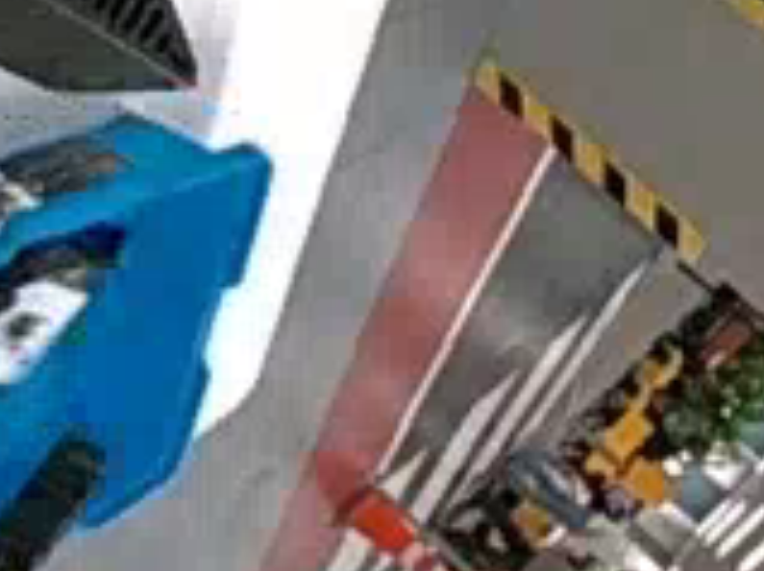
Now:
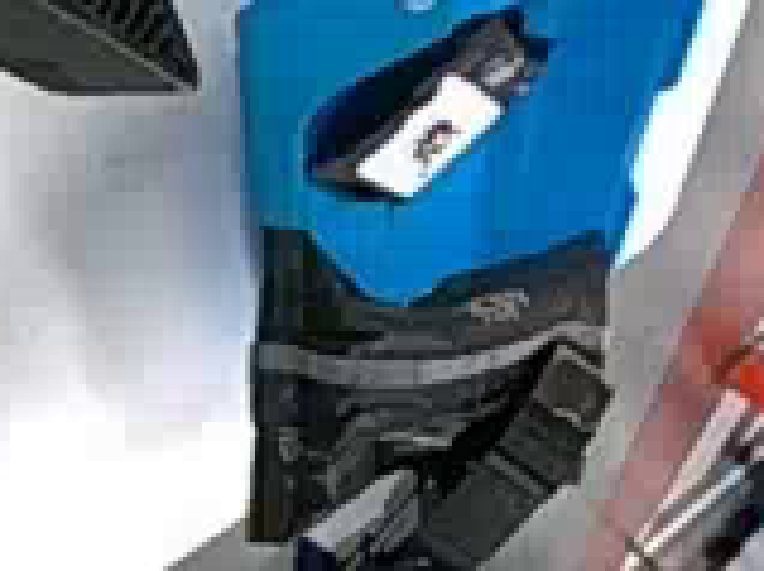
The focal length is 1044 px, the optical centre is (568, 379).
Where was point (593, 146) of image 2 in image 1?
[167, 332]
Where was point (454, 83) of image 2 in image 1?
[31, 287]
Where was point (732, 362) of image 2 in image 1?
[353, 503]
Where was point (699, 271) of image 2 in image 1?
[314, 416]
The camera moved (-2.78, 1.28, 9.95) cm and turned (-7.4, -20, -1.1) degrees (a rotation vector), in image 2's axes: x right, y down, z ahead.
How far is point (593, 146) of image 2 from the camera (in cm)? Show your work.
In image 1: (167, 332)
Lens distortion: small
With the camera's turn undone = (167, 332) rotated by (7.4, 20, 1.1) degrees = (549, 198)
Disparity in y = 198 - 146 = 52 px
Pixels from centre = 198 - 379 = -181 px
Depth = (focal length · move down - pixels from centre · move ahead) / disparity = (1044 · 1.28 - (-181) · 9.95) / 52 = (1336.32 - (-1800.95)) / 52 = 3137.27 / 52 = 60.3 cm
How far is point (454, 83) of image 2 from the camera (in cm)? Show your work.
In image 1: (31, 287)
Lens distortion: small
With the camera's turn undone = (31, 287) rotated by (7.4, 20, 1.1) degrees = (433, 158)
Disparity in y = 158 - 83 = 75 px
Pixels from centre = 158 - 379 = -221 px
Depth = (focal length · move down - pixels from centre · move ahead) / disparity = (1044 · 1.28 - (-221) · 9.95) / 75 = (1336.32 - (-2198.95)) / 75 = 3535.27 / 75 = 47.1 cm
